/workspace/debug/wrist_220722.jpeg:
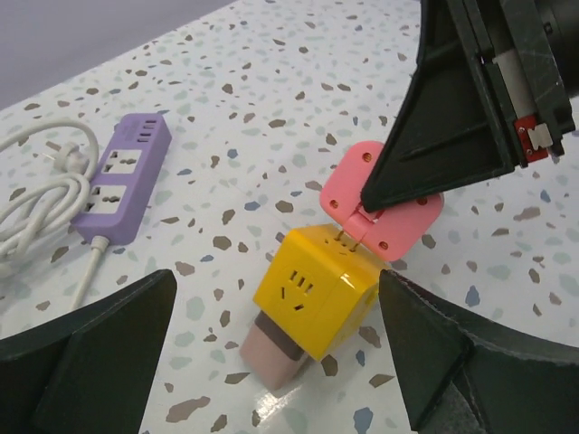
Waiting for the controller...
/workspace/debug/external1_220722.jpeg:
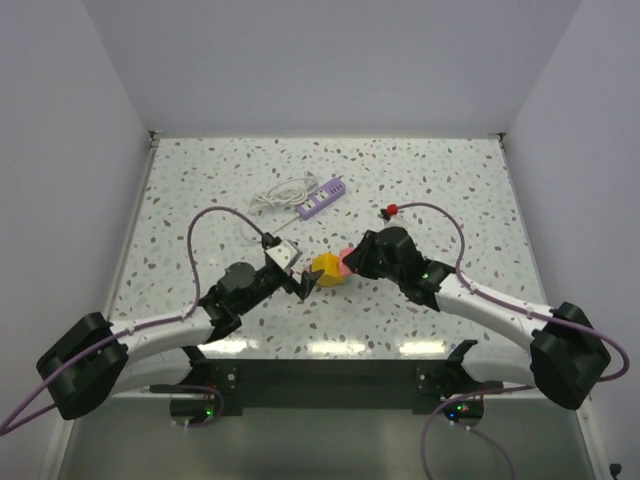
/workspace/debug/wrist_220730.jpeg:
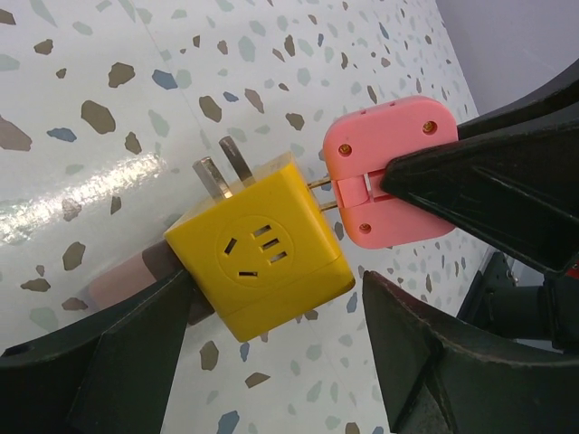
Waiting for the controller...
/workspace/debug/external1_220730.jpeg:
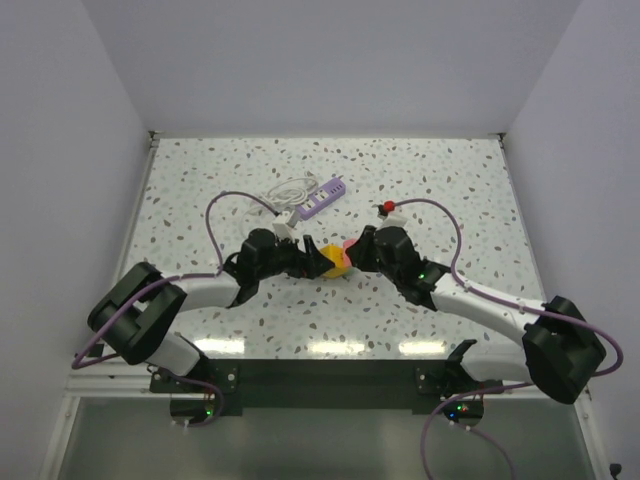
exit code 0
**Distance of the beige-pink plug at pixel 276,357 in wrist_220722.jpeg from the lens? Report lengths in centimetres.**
23

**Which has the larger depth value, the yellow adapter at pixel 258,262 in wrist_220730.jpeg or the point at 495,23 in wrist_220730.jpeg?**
point at 495,23 in wrist_220730.jpeg

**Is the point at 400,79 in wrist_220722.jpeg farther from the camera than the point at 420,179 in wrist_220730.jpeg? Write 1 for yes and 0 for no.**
1

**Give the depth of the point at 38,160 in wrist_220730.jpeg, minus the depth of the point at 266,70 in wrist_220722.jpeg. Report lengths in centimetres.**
-34

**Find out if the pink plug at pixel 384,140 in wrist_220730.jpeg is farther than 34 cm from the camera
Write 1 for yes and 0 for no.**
0

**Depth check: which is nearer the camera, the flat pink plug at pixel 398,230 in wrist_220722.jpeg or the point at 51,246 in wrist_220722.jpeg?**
flat pink plug at pixel 398,230 in wrist_220722.jpeg

